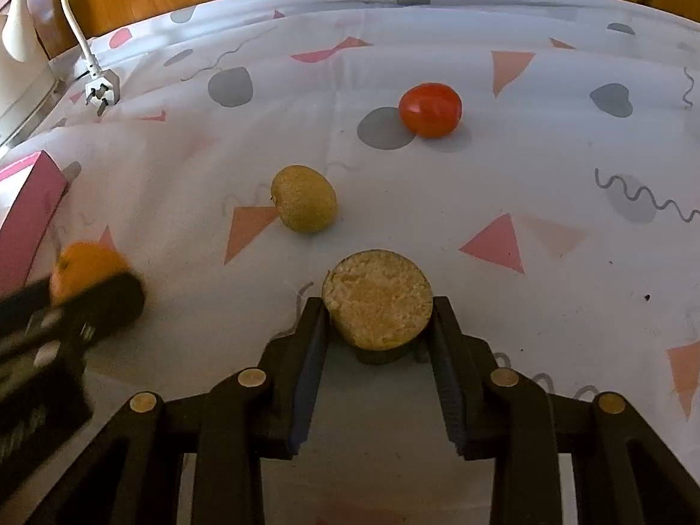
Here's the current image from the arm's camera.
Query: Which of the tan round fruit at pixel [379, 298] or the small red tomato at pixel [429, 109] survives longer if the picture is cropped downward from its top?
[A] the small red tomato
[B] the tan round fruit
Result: B
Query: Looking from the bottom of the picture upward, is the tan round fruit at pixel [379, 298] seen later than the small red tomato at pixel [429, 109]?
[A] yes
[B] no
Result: B
